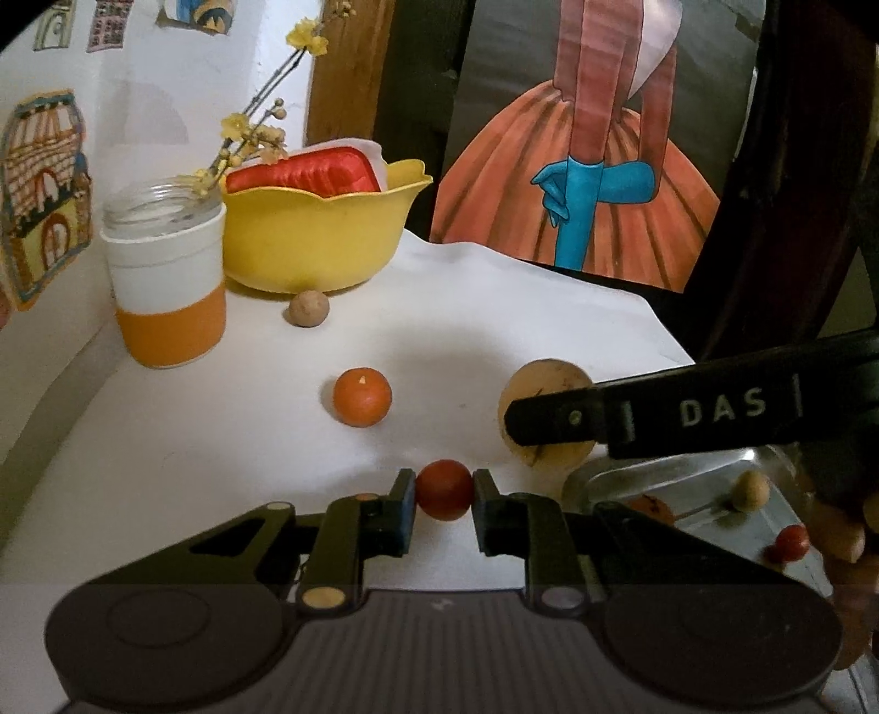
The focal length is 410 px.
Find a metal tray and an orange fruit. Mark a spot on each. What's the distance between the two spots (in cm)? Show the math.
Metal tray: at (698, 484), depth: about 21.5 cm
Orange fruit: at (361, 397), depth: about 20.8 cm
Gap in the image plane: about 21.1 cm
Depth gap = 21.5 - 20.8 = 0.7 cm
Distance = sqrt(gap in the image plane^2 + depth gap^2) = sqrt(21.1^2 + 0.7^2) = 21.1 cm
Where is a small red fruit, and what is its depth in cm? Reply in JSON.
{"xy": [444, 489], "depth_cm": 13.7}
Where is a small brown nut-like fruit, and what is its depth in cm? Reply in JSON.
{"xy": [309, 309], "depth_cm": 27.3}
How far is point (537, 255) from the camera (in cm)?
73.2
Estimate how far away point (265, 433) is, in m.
0.200
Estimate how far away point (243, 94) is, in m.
0.315
